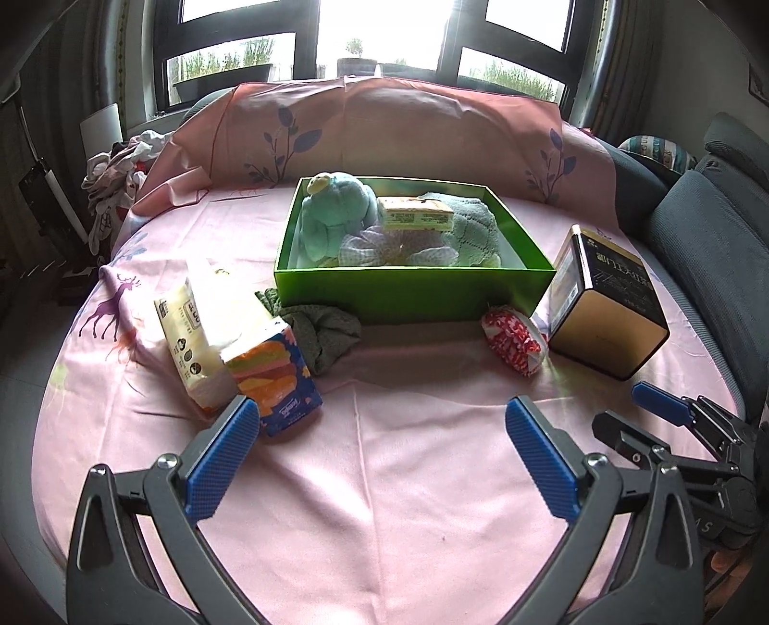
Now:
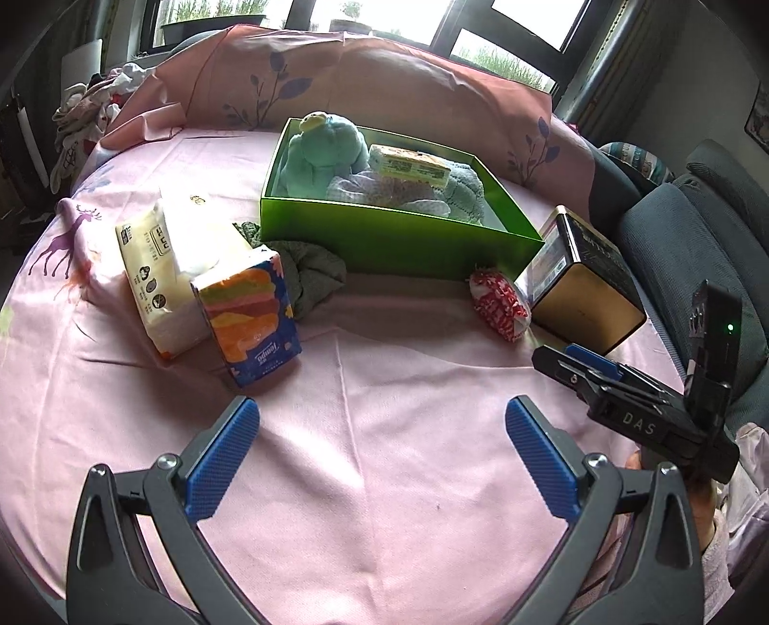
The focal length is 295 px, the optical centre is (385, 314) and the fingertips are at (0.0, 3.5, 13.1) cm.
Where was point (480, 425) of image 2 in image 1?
[490, 463]
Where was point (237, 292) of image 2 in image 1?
[256, 361]
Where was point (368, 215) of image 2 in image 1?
[376, 274]
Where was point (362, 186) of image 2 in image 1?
[371, 241]
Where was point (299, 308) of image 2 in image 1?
[320, 364]
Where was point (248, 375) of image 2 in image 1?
[275, 426]
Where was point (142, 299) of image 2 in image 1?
[182, 366]
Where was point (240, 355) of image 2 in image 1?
[266, 411]
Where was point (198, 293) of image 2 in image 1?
[225, 364]
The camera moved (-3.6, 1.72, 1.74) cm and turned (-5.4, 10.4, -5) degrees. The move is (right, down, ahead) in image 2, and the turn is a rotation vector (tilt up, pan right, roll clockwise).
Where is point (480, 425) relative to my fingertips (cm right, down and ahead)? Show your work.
In image 1: (490, 463)
Lens distortion: too large to triangulate
Estimated depth ≈ 20.0 cm
Right of the camera ≈ 7.0 cm
Down from the camera ≈ 8.2 cm
From the fingertips = (right, down, depth) − fingertips = (7.0, 8.2, 20.0) − (0.0, 3.5, 13.1) = (7.0, 4.7, 6.9) cm
Would closing now pinch that exact spot? no
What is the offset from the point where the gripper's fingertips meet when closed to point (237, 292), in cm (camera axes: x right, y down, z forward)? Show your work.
In image 1: (256, 361)
Lens distortion: small
With the camera's turn undone = (256, 361) rotated by (5.4, -10.4, 5) degrees = (185, 321)
Shift in x = 185 − 237 = -52 px
Pixels from centre = 185 − 385 = -200 px
Depth = (focal length × move right − pixels from centre × move ahead) ÷ shift = (295 × (-3.6) − (-200) × 1.74) ÷ (-52) = (-1062 − (-348)) ÷ (-52) = -714 ÷ (-52) = 13.7 cm
Right of the camera ≈ -7.6 cm
Down from the camera ≈ -1.2 cm
From the fingertips = (right, down, depth) − fingertips = (-7.6, -1.2, 13.7) − (0.0, 3.5, 13.1) = (-7.6, -4.7, 0.6) cm
Would closing now pinch that exact spot? no
